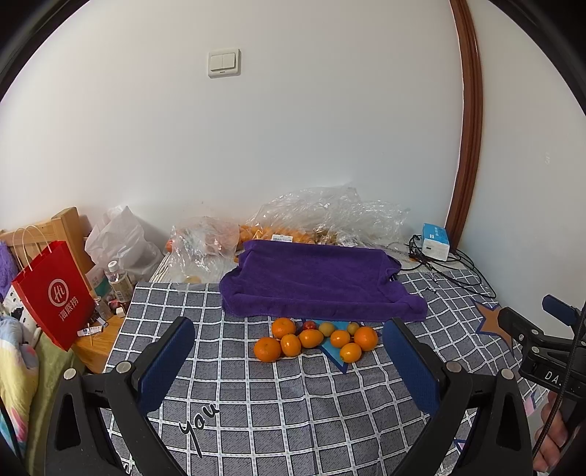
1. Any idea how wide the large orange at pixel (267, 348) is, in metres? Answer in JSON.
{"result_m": 0.041}
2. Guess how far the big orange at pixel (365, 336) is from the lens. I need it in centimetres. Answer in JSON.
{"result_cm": 32.4}
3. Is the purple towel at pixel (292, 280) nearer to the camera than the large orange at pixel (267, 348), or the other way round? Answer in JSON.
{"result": "large orange"}
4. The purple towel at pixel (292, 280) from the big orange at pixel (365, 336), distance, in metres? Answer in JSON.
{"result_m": 0.206}
